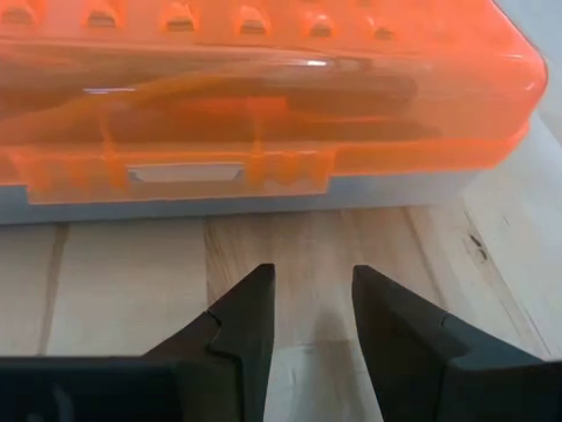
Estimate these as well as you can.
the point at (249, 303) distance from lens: 7.9 cm.
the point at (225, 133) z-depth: 9.3 cm.
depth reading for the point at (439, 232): 14.6 cm.
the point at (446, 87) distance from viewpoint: 9.6 cm.
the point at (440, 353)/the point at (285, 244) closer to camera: The point at (440, 353).
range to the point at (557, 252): 14.9 cm.
